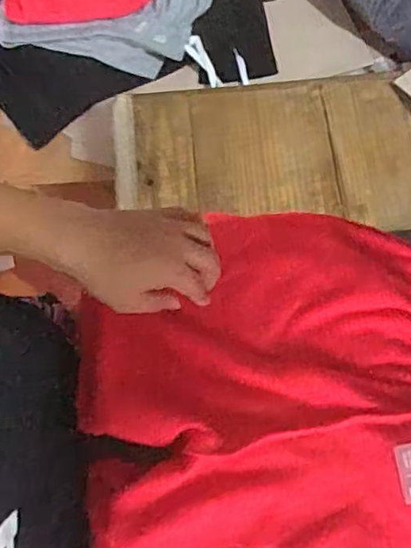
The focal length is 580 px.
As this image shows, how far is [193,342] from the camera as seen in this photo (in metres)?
0.567

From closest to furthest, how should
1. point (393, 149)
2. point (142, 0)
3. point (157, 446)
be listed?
point (157, 446)
point (393, 149)
point (142, 0)

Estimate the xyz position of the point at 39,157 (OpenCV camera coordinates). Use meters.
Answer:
(-0.246, -0.178, 0.871)

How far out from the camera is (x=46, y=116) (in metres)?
0.952

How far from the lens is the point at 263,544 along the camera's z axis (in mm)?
543

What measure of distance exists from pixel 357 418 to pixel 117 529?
0.222 meters

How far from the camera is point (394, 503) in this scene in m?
0.539

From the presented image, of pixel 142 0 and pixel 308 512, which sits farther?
pixel 142 0

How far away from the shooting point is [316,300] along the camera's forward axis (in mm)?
578

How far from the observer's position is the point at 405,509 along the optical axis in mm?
536

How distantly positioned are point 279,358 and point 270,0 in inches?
25.10

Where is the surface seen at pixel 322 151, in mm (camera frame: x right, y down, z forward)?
(162, -168, 770)

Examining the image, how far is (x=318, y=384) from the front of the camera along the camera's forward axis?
0.567m

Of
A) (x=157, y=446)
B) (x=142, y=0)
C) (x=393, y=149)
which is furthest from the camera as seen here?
(x=142, y=0)

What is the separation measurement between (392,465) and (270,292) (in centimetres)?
18.5

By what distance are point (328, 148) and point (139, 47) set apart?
33.5cm

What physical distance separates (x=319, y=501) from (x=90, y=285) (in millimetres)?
275

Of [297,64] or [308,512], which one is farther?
[297,64]

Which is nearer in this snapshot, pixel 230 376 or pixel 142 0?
pixel 230 376

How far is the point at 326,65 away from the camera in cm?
89.7

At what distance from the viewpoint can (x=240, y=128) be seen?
79.0 cm

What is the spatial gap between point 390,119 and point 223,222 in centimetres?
33.2

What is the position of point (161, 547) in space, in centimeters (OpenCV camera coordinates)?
(-3.3, 21.7, 53.2)
